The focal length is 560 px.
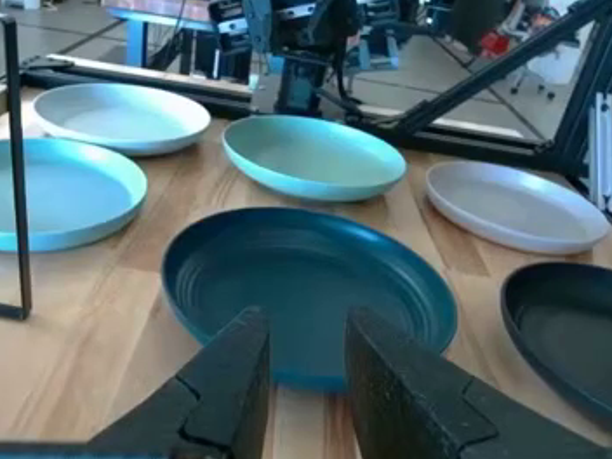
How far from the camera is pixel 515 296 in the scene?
439 mm

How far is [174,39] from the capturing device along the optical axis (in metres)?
1.83

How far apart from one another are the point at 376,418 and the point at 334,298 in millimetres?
325

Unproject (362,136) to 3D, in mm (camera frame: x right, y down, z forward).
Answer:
(64, -109, 667)

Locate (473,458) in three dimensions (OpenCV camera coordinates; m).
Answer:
(0.017, 0.023, 0.057)

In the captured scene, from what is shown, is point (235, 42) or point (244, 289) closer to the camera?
point (244, 289)

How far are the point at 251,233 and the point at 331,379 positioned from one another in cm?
16.8

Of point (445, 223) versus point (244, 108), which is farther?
point (244, 108)

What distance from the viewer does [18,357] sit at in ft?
1.01

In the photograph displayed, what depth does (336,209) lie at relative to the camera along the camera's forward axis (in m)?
0.55

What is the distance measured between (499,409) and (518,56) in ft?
2.40

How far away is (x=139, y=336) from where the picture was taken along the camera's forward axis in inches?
13.55

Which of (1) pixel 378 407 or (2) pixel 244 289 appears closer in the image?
(1) pixel 378 407

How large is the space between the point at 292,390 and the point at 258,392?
0.27m

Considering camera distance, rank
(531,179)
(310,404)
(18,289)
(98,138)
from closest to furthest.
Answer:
1. (310,404)
2. (18,289)
3. (98,138)
4. (531,179)

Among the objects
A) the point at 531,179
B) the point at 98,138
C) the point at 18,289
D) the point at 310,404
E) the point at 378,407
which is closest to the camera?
the point at 378,407

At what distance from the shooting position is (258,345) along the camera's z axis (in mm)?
85

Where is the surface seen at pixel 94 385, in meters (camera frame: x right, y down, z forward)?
(-0.118, 0.086, 0.303)

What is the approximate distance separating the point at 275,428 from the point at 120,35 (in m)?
4.91

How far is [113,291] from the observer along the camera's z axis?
378 mm

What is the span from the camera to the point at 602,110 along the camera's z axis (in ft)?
2.38

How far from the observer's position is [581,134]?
0.76 meters
